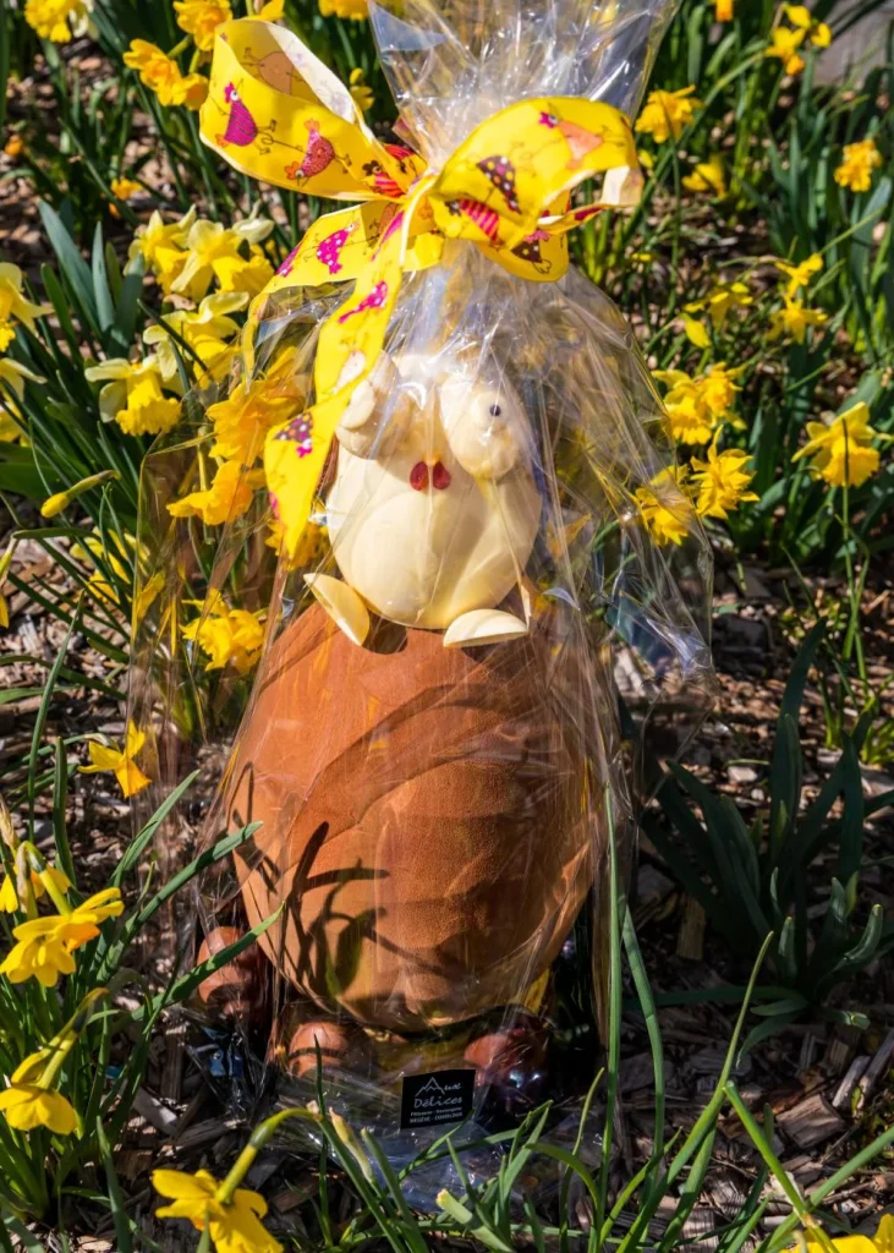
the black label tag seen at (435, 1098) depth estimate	35.9 in
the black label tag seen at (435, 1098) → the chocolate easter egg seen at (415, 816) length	6.1 in
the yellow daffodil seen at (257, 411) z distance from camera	34.9 in
